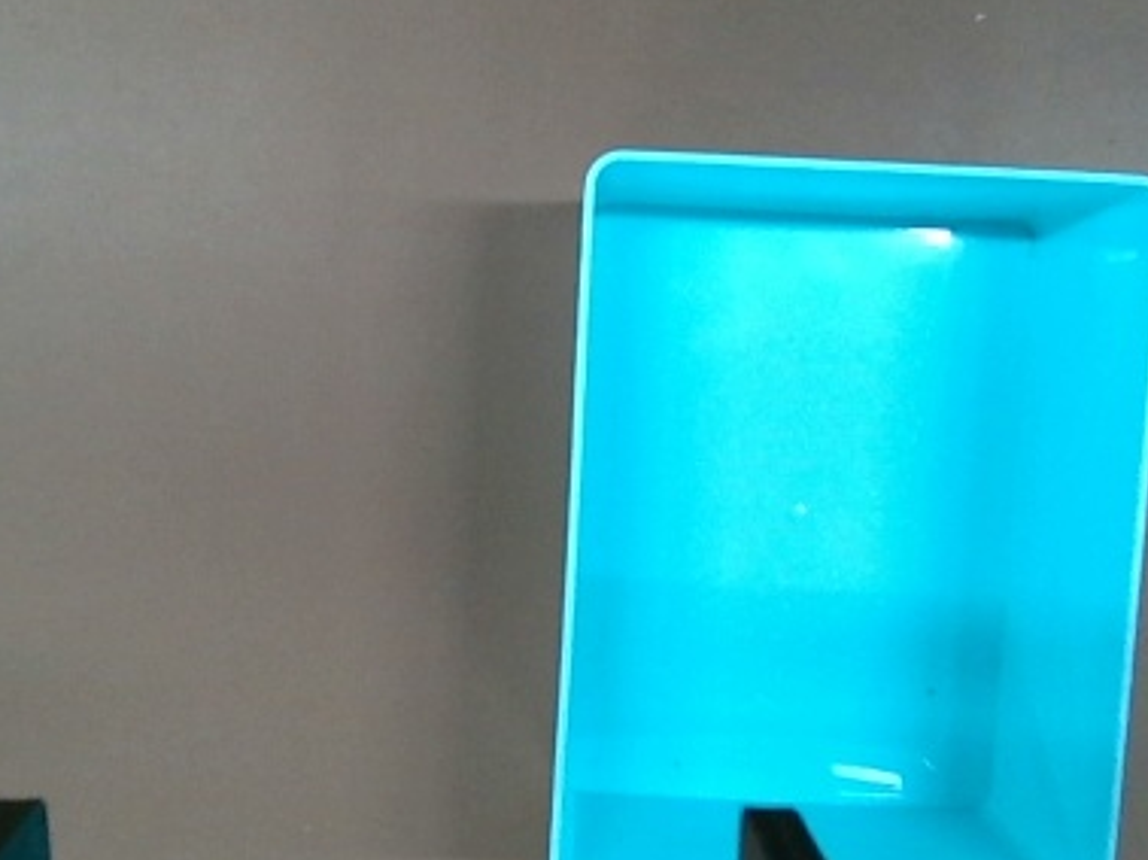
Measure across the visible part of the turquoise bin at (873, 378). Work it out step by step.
Actual size ~ 25.0 cm
Edge pixels: (573, 526), (1140, 556)
Apparent size = sqrt((1140 - 573)**2 + (556 - 526)**2) = 568 px
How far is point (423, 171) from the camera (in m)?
0.578
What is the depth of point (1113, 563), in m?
0.492
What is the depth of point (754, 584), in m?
0.590
